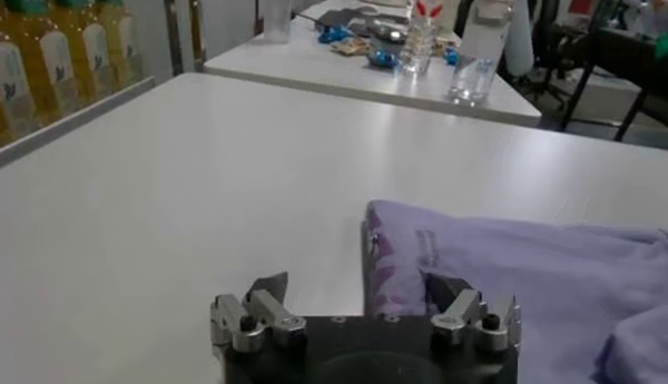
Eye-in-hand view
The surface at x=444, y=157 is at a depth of 43.5 cm.
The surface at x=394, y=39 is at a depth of 88.6 cm.
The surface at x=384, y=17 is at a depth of 150.8 cm.
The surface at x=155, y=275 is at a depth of 23.4 cm.
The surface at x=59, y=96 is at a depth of 52.2 cm.
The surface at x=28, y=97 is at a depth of 47.3 cm.
